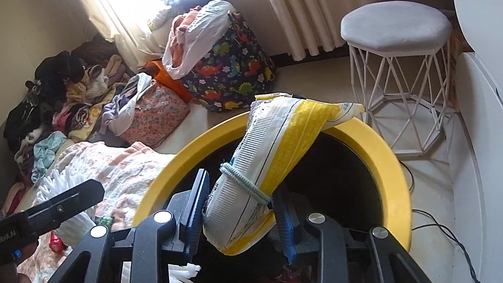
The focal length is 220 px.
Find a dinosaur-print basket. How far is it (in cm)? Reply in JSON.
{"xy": [236, 71], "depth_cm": 106.8}
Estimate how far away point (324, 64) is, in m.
1.162
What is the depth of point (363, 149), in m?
0.155
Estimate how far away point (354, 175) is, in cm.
16.9
